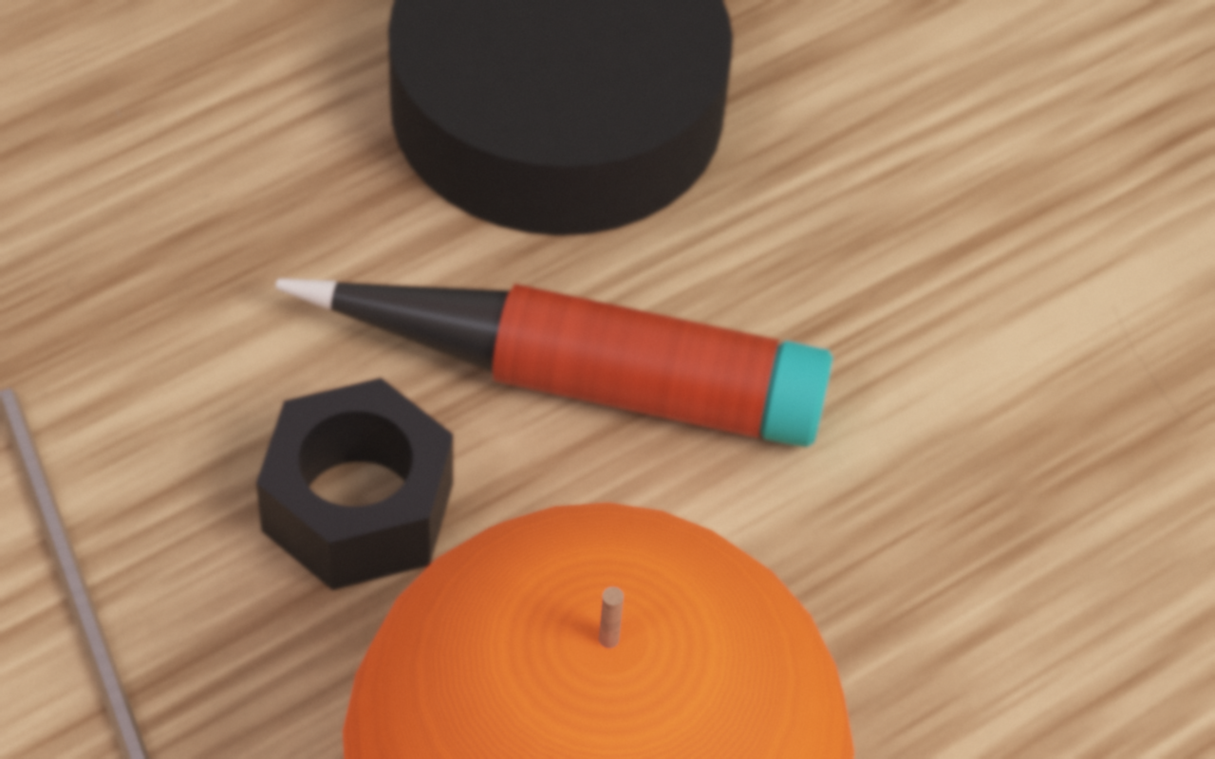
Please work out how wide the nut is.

Approximately 29mm.

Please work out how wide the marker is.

Approximately 15mm.

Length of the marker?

around 86mm

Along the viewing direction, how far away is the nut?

409mm.

